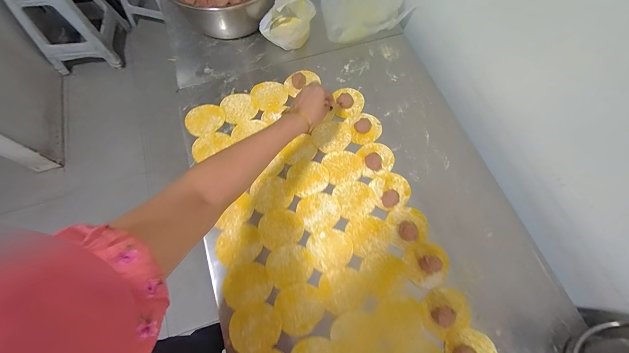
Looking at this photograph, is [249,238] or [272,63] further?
[272,63]

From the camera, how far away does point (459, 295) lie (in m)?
0.495

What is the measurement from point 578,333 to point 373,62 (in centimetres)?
67.5

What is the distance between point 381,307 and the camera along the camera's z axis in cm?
49.5

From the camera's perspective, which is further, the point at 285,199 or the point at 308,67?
the point at 308,67

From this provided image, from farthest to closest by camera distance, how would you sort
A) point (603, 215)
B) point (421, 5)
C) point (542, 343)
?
point (421, 5), point (603, 215), point (542, 343)

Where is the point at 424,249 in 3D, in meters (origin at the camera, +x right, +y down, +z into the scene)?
(0.210, 0.140, 0.531)

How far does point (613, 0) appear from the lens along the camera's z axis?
571mm

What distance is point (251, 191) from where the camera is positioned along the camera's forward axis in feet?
1.871

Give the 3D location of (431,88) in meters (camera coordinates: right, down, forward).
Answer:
(0.286, -0.215, 0.677)

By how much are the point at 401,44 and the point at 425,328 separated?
0.670 metres

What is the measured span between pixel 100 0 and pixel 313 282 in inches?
78.32

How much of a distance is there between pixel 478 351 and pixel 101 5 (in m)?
2.214

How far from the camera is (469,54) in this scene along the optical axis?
77.6 centimetres

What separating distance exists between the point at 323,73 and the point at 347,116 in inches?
5.57

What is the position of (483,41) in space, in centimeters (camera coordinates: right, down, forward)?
(45.5, -36.2, 74.7)

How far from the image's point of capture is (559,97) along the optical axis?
2.214 ft

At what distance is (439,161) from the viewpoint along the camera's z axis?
1.986 ft

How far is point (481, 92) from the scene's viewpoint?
790 mm

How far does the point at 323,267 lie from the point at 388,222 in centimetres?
15.5

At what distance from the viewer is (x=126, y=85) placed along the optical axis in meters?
1.805

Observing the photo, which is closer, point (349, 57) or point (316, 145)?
point (316, 145)

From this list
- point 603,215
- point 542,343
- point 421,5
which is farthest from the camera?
point 421,5
